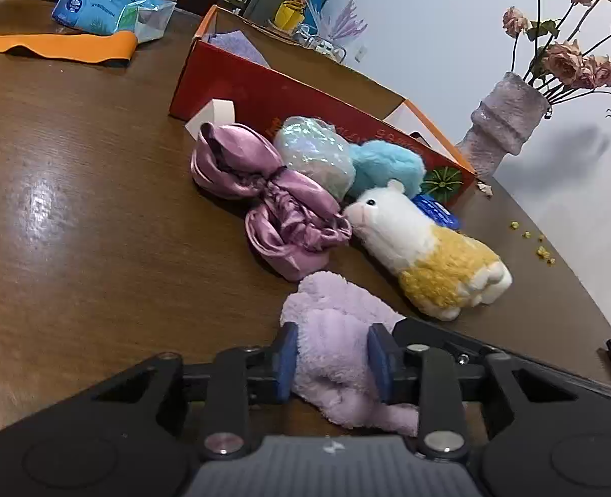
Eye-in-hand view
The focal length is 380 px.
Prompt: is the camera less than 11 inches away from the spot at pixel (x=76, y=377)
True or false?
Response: True

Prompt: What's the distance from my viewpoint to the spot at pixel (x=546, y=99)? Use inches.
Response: 24.1

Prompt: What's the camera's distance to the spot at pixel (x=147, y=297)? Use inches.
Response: 6.4

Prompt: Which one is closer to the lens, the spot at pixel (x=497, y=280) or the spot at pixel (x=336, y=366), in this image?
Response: spot at pixel (x=336, y=366)

